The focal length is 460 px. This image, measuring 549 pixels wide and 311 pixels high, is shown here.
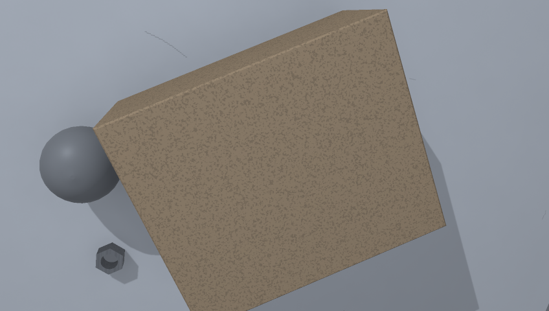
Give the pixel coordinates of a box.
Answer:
[277, 162]

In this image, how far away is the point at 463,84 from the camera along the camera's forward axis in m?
0.30

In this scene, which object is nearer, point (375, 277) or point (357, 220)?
point (357, 220)

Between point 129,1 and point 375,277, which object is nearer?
point 129,1

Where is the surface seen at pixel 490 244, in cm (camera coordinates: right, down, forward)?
(16.1, 6.6, 34.1)

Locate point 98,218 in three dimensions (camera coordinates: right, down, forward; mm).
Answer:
(-110, 39, 288)

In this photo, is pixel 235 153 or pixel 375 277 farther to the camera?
pixel 375 277

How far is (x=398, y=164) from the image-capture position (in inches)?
9.15

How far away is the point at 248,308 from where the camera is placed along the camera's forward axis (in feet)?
0.80

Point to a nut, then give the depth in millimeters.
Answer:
(106, 264), 293 millimeters

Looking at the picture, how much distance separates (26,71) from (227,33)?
114 millimetres

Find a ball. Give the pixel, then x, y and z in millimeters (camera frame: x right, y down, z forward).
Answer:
[77, 166], at (-101, 5, 234)

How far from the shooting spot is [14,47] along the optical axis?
0.826ft

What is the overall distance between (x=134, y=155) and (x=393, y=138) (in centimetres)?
12.5

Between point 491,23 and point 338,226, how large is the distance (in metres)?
0.17

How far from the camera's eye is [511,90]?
307 millimetres

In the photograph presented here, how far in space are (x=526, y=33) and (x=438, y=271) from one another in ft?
0.58

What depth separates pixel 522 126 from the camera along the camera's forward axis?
317 millimetres

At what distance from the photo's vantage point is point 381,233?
0.796ft

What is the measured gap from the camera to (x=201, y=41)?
0.27 metres
